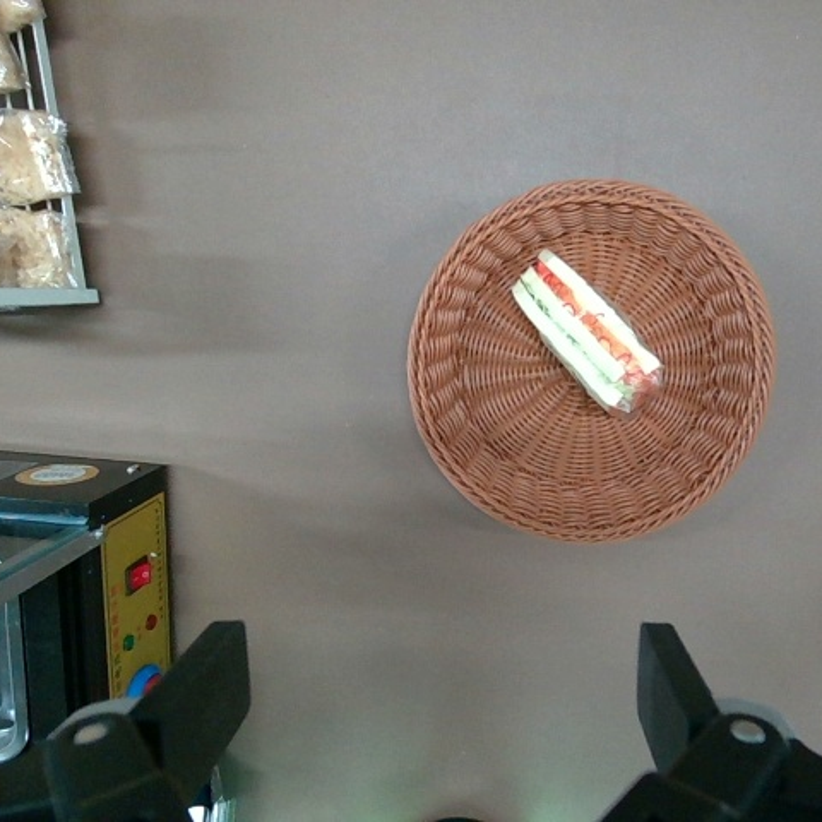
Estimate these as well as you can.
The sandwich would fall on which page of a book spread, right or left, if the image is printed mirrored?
left
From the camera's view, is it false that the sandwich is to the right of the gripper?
no
